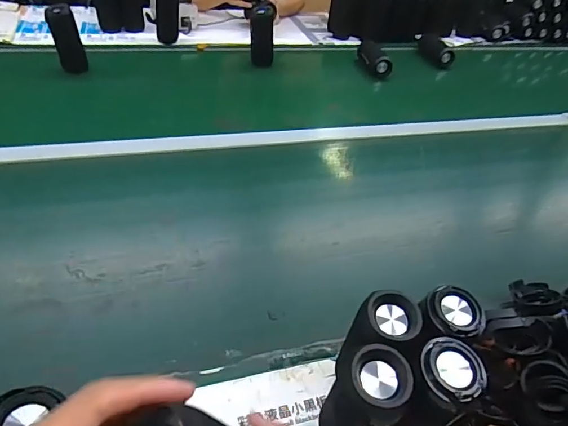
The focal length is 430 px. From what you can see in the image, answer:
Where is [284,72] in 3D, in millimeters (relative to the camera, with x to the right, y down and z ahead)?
(1, -457, 1388)

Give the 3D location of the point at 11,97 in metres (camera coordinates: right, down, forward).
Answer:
(-0.713, -0.302, 1.118)

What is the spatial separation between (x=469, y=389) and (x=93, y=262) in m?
0.532

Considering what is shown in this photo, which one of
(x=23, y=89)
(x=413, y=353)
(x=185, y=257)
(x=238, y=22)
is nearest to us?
(x=413, y=353)

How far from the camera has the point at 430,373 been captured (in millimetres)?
389

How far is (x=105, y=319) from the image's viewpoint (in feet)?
1.886

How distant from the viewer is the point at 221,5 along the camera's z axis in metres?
1.503

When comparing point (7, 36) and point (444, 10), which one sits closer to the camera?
point (7, 36)

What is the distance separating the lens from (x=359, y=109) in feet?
4.052

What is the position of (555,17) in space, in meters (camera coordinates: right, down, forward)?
(1.101, -0.791, 1.730)

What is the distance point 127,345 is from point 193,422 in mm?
381

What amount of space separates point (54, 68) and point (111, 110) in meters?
0.171

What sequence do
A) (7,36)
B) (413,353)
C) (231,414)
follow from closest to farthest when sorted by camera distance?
(413,353) → (231,414) → (7,36)

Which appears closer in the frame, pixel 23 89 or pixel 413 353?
pixel 413 353

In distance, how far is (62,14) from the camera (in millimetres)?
1057

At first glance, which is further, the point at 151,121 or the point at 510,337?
the point at 151,121

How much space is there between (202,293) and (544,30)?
6.092ft

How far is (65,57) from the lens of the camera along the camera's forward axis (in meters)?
1.108

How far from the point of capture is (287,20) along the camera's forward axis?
5.365 ft

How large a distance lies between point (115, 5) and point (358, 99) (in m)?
0.808

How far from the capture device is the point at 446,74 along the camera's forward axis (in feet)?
4.678

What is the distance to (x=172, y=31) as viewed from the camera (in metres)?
1.321

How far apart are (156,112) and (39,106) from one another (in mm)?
305
